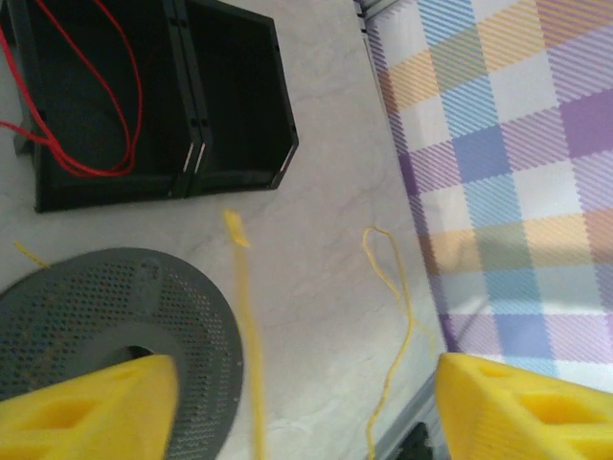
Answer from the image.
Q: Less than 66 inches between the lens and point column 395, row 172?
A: Yes
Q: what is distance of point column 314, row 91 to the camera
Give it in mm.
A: The z-distance from the camera to point column 314, row 91 is 564 millimeters.
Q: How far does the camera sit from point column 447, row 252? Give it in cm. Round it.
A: The z-distance from the camera to point column 447, row 252 is 77 centimeters.
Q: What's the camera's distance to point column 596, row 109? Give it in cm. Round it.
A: Point column 596, row 109 sits 56 centimeters from the camera.
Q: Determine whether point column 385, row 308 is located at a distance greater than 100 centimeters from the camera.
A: No
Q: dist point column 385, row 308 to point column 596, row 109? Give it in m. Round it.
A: Point column 385, row 308 and point column 596, row 109 sit about 0.44 meters from each other.
